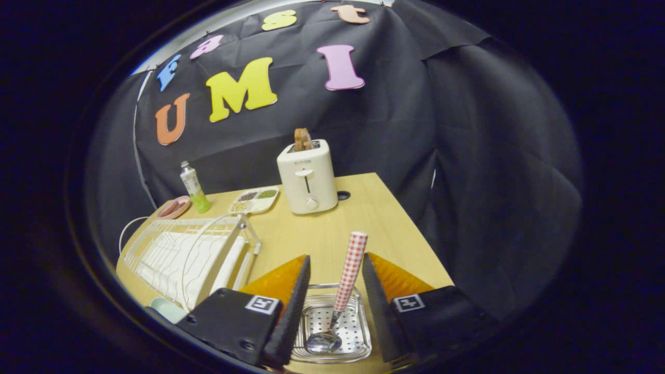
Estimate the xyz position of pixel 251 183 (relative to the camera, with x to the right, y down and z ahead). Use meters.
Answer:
(-0.391, -0.039, 0.689)

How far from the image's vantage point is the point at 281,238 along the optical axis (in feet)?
1.099

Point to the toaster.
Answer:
(307, 176)

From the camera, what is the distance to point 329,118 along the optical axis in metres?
0.607

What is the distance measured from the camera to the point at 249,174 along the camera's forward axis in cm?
67.1

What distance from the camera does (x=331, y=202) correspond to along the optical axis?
0.399m

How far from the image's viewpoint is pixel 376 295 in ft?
0.263

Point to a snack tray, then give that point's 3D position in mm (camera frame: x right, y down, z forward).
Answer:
(254, 200), at (-269, 34, 499)

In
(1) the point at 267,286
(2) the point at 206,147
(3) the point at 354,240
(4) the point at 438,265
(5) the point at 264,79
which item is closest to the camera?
(1) the point at 267,286

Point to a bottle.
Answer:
[193, 186]

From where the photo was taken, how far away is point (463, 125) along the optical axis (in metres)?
0.435

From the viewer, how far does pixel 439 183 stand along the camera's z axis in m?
0.685

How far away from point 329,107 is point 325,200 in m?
0.452

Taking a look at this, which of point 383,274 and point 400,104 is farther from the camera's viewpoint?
point 400,104

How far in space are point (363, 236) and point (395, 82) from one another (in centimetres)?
75.7

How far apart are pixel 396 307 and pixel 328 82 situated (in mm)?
738

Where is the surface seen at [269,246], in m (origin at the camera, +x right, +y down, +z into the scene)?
(-0.142, 0.132, 0.311)

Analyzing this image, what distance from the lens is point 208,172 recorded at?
637 millimetres

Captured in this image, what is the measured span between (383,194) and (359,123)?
36.6cm

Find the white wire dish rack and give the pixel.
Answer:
[182,254]

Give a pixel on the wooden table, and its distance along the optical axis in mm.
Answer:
(322, 234), 337 mm

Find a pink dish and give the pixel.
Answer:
[174, 208]

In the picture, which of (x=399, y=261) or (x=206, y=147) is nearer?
(x=399, y=261)
